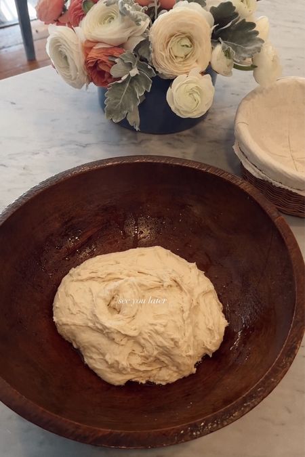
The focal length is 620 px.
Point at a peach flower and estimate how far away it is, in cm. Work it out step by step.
Position in the image: (100, 62)
Opposite edges: (99, 42), (102, 86)
Span in pixels = sqrt((102 - 99)**2 + (86 - 42)**2) = 44 px
Actual span ~ 6.5 cm
Distance from the camera = focal length * actual span / span in pixels = 620 * 6.5 / 44 = 91.6 cm
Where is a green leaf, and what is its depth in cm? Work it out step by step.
Position in the image: (128, 89)
Opposite edges: (119, 121), (135, 55)
Span in pixels = sqrt((135 - 119)**2 + (121 - 55)**2) = 68 px
Actual span ~ 10.0 cm
Distance from the camera = focal length * actual span / span in pixels = 620 * 10.0 / 68 = 91.2 cm
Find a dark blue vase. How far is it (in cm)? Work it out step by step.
Position in the image: (158, 110)
Opposite edges: (103, 110), (206, 114)
Span in pixels = sqrt((206 - 103)**2 + (114 - 110)**2) = 103 px
Actual span ~ 17.2 cm
Distance from the camera = focal length * actual span / span in pixels = 620 * 17.2 / 103 = 103.5 cm
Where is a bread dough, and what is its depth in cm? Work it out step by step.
Position in the image: (140, 315)
Opposite edges: (53, 303), (224, 328)
Span in pixels = sqrt((224 - 53)**2 + (328 - 303)**2) = 173 px
Actual span ~ 22.8 cm
Distance from the camera = focal length * actual span / span in pixels = 620 * 22.8 / 173 = 81.7 cm
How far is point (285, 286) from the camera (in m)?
0.804
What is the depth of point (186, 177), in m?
0.894
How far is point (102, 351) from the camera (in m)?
0.803
